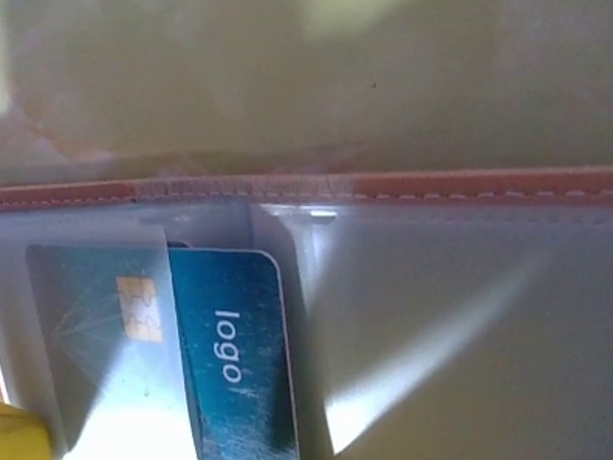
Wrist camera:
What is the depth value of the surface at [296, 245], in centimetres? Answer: 9.0 cm
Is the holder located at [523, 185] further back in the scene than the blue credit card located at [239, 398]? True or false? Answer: false
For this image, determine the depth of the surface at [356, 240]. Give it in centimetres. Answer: 8.6 cm
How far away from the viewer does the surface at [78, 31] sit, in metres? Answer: 0.103 m
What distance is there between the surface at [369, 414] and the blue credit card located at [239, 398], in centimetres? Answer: 2.1 cm
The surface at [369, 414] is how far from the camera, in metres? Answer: 0.092 m
